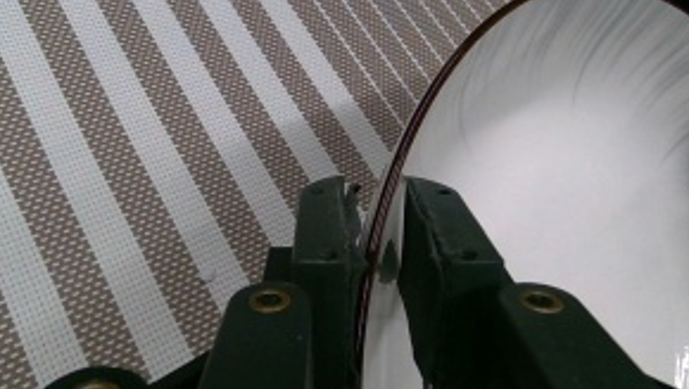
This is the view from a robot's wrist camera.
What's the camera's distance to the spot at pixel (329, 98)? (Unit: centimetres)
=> ~18.8 cm
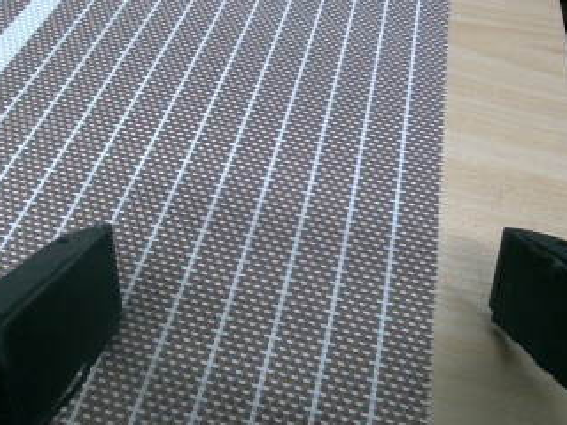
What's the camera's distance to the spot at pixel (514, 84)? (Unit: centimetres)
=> ~14.1 cm
